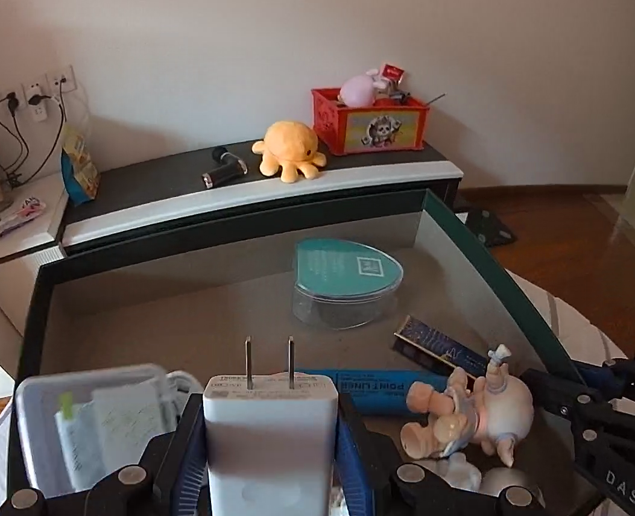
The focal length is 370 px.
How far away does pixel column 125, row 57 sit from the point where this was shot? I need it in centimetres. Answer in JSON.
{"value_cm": 87}
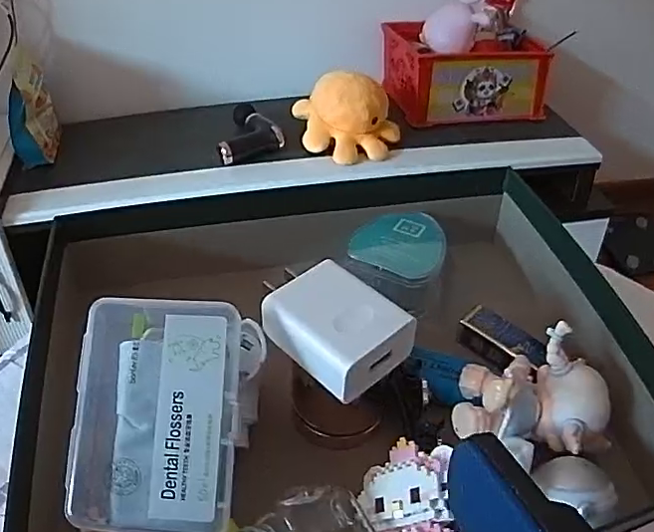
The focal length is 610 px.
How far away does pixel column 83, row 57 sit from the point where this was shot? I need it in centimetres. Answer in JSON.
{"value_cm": 116}
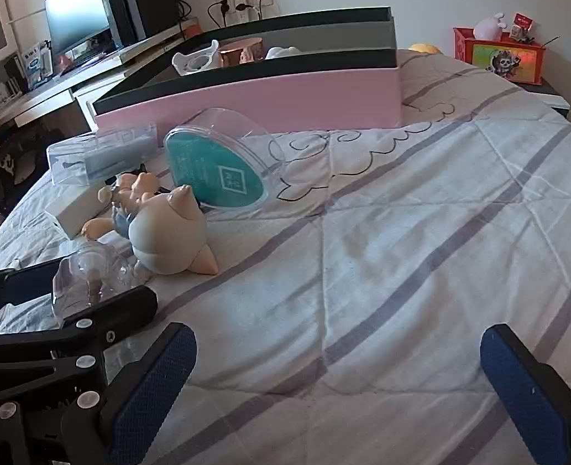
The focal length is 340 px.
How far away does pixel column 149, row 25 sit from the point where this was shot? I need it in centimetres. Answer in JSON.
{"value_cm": 106}
